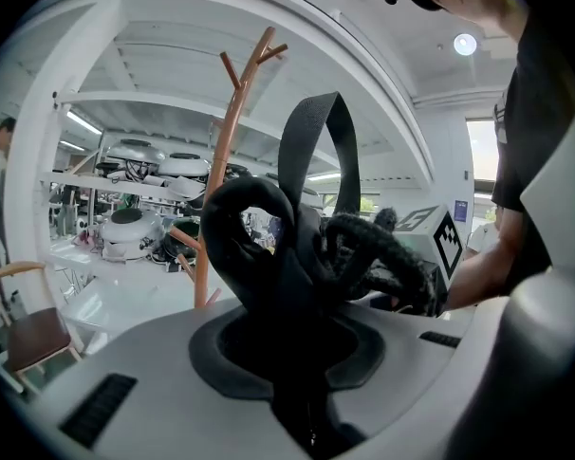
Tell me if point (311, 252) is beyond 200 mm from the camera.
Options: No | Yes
No
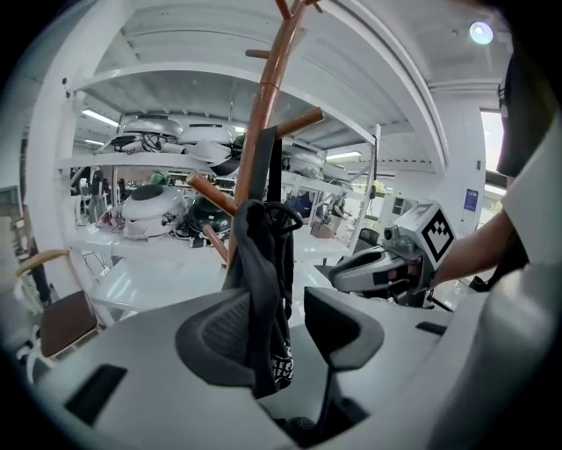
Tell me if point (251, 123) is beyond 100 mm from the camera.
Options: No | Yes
Yes
